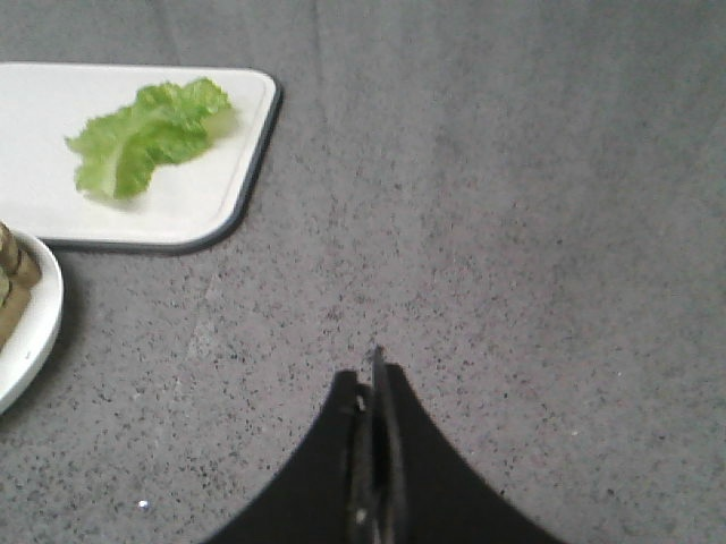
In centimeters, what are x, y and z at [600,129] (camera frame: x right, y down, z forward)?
(20.5, -11.0, 47.8)

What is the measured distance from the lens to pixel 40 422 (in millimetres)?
309

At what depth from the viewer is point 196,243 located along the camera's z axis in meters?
0.387

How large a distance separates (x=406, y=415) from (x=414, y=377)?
0.235 m

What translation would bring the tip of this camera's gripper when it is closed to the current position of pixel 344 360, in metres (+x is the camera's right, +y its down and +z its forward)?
(-0.012, 0.028, 0.213)

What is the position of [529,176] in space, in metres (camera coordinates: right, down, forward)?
(0.133, -0.065, 0.438)

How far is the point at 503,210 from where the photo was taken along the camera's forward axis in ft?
1.354

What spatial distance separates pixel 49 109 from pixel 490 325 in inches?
16.87

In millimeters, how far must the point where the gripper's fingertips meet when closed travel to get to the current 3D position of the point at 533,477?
203

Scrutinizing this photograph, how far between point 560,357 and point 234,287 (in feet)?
0.684

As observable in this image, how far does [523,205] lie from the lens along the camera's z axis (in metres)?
0.415

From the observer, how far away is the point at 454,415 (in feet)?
1.003

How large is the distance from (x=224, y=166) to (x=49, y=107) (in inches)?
7.61

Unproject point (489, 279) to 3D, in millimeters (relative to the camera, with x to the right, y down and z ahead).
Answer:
(86, 14, 369)

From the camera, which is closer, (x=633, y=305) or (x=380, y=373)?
(x=380, y=373)

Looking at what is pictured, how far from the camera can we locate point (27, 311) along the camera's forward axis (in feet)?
1.165

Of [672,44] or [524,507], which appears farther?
[672,44]

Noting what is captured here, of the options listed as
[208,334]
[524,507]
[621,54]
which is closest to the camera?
[524,507]

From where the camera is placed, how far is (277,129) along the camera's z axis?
1.598ft

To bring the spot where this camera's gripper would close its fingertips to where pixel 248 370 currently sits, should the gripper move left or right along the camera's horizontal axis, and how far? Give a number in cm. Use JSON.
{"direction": "left", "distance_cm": 6.8}

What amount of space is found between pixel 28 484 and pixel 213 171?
24.4 centimetres

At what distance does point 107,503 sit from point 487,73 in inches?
18.69

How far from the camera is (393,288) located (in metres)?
0.366

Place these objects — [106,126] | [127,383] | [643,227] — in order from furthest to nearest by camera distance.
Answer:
[106,126] → [643,227] → [127,383]

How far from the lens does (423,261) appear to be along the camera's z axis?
1.250 ft

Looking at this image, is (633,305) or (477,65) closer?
(633,305)

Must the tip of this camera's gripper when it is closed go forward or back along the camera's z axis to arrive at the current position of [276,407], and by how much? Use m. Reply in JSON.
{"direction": "forward", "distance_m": 0.195}
